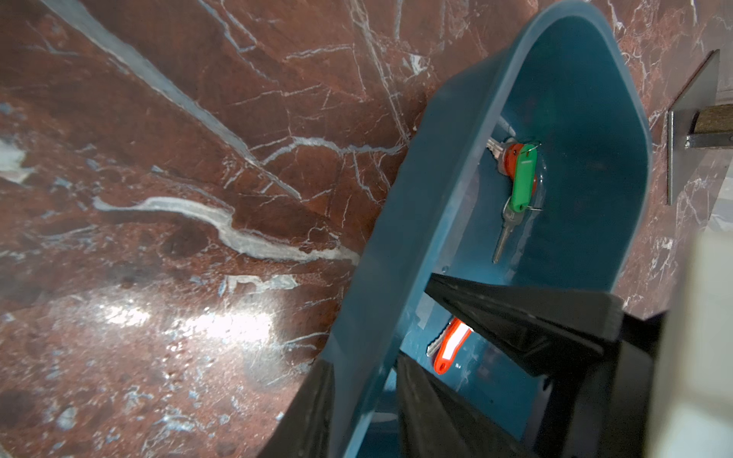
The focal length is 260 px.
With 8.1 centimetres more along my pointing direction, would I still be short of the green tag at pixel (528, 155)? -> yes
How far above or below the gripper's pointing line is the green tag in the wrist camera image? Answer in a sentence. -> In the gripper's frame, the green tag sits relative to its pointing line, up or down, at 4.6 centimetres up.
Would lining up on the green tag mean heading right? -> yes
